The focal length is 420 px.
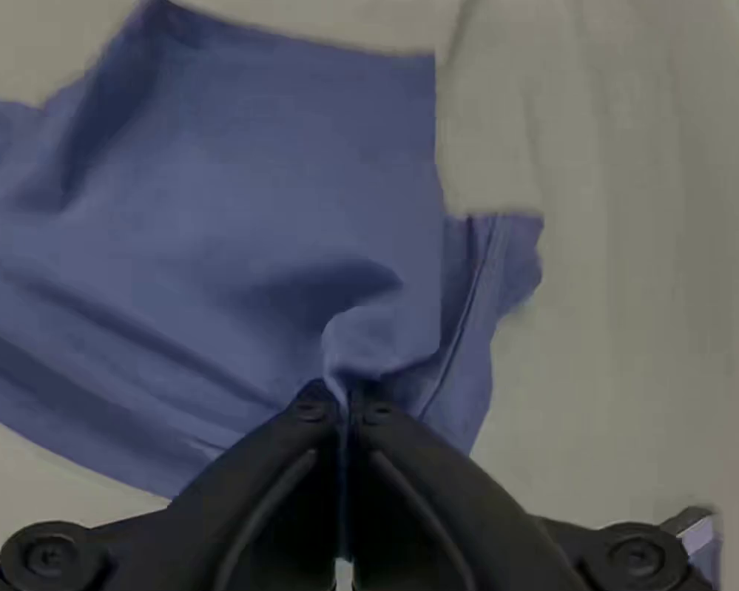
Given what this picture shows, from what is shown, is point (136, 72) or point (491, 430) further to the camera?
point (136, 72)

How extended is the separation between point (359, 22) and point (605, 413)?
23.8 centimetres

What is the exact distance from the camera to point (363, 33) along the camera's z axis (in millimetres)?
199

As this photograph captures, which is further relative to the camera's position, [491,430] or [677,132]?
[677,132]

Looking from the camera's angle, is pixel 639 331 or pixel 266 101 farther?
pixel 266 101

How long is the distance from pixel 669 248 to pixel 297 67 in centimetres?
23.3

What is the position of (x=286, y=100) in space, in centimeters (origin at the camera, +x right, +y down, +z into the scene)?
(-4.6, -10.8, 21.3)

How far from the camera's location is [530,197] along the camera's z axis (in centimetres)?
18.8

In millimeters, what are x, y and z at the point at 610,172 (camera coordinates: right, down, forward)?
(129, -59, 194)

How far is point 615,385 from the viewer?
6.88 inches

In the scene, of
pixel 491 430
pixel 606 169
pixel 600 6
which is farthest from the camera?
pixel 600 6

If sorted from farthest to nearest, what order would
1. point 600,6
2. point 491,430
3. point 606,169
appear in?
point 600,6 → point 606,169 → point 491,430

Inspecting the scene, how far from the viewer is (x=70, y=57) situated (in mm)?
179

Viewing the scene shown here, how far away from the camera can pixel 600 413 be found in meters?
0.172

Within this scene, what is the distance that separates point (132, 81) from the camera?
0.670 feet

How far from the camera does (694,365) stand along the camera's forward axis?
0.177 meters

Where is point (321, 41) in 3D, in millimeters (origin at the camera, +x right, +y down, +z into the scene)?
(-25, -136, 197)

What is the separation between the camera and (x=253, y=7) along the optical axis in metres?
0.197

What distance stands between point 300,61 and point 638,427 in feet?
0.878

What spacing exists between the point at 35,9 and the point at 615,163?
0.398 meters

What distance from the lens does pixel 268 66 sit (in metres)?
0.219

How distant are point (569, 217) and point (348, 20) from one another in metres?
0.161

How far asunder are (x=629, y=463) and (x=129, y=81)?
342mm
